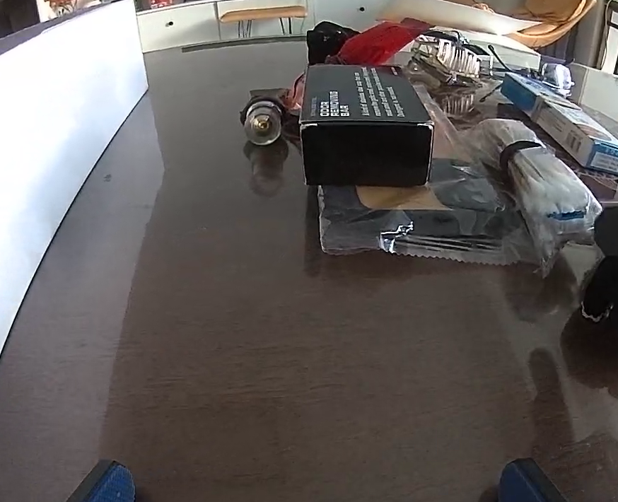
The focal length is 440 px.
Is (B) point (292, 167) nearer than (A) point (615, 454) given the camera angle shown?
No

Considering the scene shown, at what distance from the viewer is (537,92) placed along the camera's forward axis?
0.313 meters

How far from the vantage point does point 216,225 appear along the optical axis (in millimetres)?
200

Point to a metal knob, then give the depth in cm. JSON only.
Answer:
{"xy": [264, 121], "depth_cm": 24.9}

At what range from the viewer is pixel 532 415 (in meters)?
0.119

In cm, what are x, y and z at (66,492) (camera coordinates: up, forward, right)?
(-6.8, 10.1, -7.4)

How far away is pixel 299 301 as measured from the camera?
16.0cm

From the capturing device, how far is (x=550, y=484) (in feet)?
0.266

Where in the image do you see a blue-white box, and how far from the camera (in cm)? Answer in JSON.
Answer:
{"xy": [563, 121], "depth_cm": 27.4}

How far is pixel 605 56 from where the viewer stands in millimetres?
1906

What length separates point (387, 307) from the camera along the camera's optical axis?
0.156 m

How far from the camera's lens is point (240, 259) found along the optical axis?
0.589ft

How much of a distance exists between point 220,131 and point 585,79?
0.535 meters

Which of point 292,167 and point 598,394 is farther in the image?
point 292,167

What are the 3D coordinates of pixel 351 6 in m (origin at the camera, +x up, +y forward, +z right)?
(1.574, 2.461, 0.254)

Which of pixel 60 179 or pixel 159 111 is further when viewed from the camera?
pixel 159 111

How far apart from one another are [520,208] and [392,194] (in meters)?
0.061

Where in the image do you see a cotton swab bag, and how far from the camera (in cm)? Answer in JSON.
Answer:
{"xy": [543, 181], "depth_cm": 17.1}

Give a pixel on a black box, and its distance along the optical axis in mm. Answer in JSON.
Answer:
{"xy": [366, 121], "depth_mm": 181}

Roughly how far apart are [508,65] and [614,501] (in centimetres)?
48.9

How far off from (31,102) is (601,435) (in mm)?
276
